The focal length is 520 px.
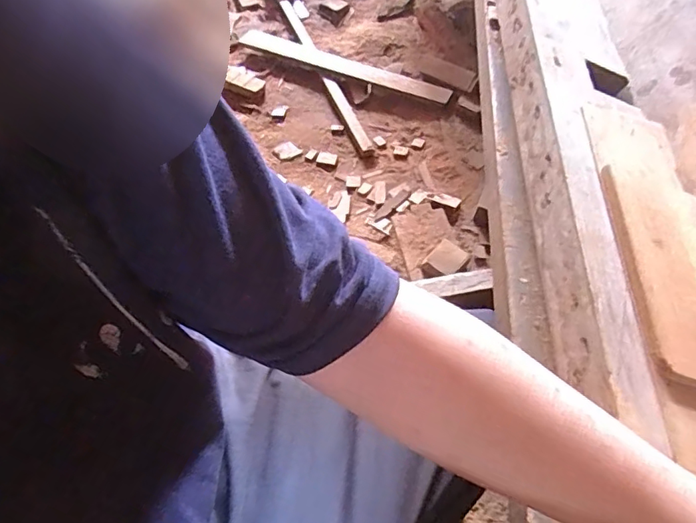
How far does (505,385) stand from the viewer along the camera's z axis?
269mm

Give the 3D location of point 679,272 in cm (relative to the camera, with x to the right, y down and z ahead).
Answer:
(27.3, 0.9, 44.9)

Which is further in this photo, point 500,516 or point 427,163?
point 427,163

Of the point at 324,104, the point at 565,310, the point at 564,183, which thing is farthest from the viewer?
the point at 324,104

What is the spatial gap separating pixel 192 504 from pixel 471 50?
98.4cm

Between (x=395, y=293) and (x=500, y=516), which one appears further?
(x=500, y=516)

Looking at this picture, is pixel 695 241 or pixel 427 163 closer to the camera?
pixel 695 241

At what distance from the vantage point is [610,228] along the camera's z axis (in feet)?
1.523

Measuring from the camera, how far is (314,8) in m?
1.279

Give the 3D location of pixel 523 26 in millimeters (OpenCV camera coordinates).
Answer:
(204, -274, 620)

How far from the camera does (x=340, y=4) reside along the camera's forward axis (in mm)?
1271

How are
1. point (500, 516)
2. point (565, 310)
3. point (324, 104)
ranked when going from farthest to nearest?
point (324, 104)
point (500, 516)
point (565, 310)

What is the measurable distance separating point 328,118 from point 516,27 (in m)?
0.500

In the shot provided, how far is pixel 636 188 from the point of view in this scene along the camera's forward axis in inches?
19.51

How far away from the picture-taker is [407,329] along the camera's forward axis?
0.890 ft

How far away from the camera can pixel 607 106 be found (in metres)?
0.572

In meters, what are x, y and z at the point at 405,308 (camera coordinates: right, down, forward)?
(0.030, 0.025, 0.274)

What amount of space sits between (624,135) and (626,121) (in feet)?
0.095

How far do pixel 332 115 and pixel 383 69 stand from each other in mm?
154

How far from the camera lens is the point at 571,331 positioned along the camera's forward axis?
428 mm

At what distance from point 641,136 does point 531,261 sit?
197mm

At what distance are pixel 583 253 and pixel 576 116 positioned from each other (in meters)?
0.179

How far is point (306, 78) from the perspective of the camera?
1113mm
